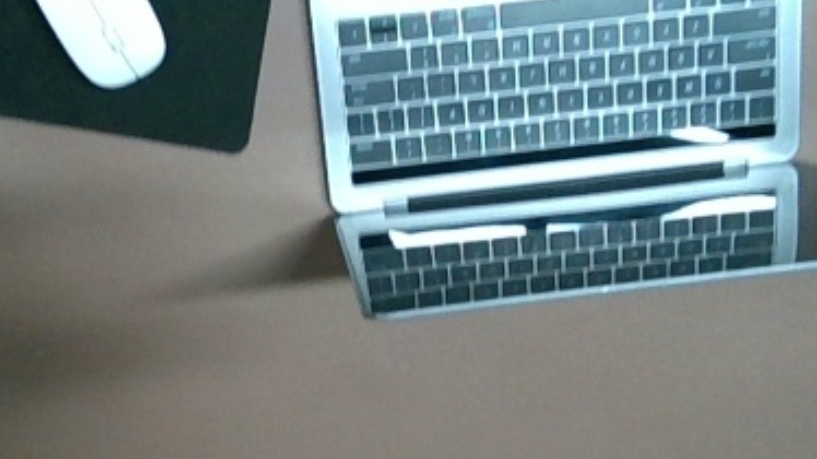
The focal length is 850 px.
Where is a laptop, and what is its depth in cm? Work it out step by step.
Position in the image: (558, 20)
Edge pixels: (317, 90), (801, 38)
Size in pixels = √((801 − 317)² + (90 − 38)²) = 487 px
Physical size ≈ 30.3 cm
Distance = focal length × physical size ÷ size in pixels = 850 × 30.3 ÷ 487 = 52.9 cm
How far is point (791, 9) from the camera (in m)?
0.518
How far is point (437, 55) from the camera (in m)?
0.519
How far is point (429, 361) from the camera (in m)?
0.569
